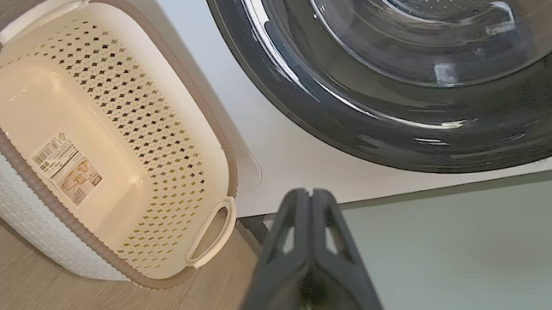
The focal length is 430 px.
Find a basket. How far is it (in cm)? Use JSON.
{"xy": [83, 140], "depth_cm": 52.6}
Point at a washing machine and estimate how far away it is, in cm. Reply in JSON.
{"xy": [455, 14], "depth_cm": 44.3}
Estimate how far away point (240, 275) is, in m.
0.756
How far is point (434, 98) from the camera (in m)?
0.457
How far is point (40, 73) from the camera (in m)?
0.496
